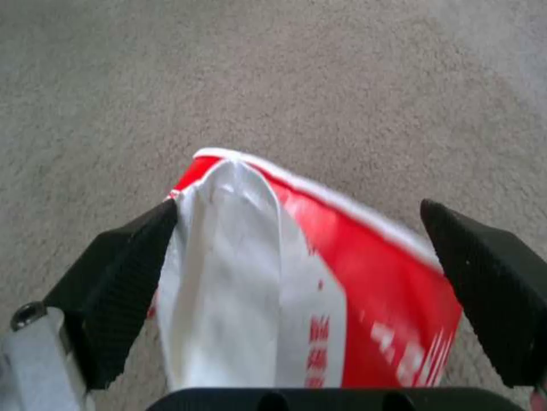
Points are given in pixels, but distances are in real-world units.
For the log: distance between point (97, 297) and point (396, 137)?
0.188 metres.
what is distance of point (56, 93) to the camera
0.221 metres.
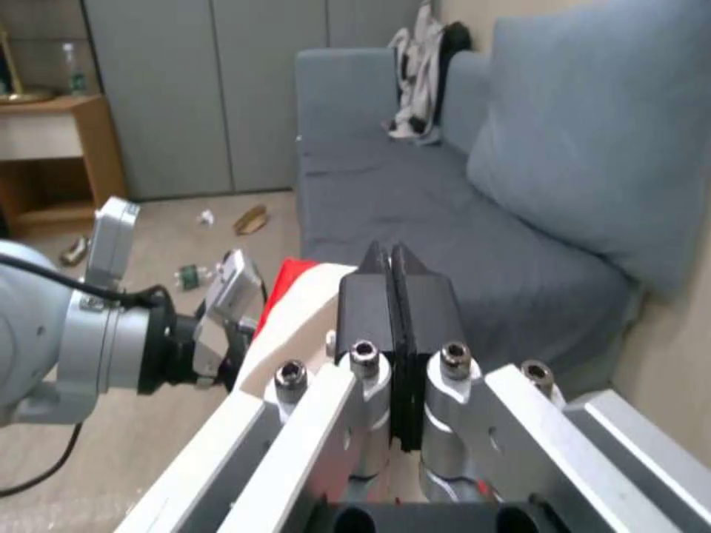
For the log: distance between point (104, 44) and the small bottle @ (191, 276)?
1.017 metres.
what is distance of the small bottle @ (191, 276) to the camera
1.296 metres.
